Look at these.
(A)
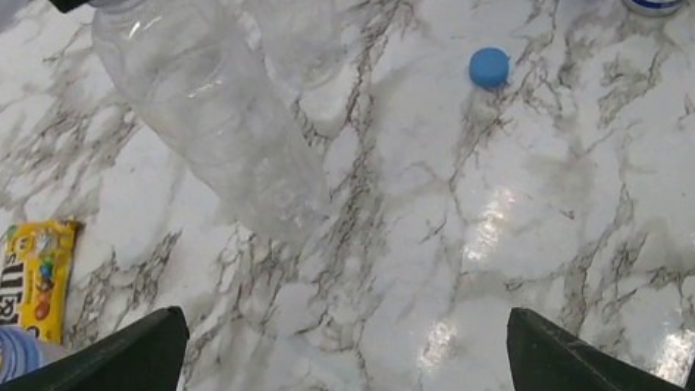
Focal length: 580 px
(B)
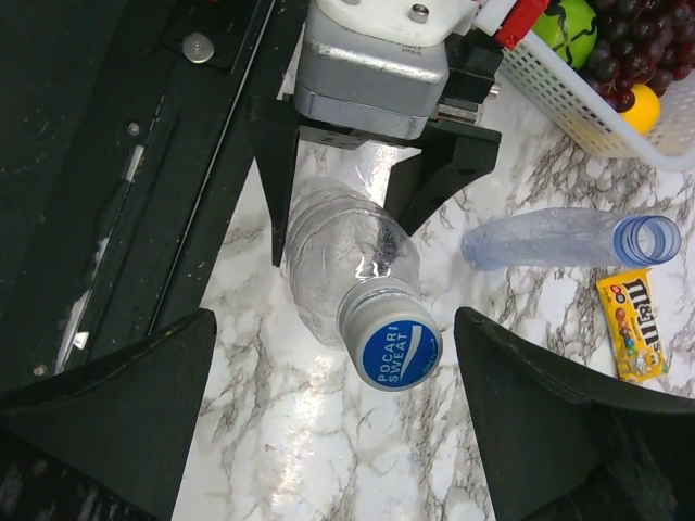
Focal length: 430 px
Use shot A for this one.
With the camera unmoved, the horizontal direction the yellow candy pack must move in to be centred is right.
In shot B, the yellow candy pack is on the right.
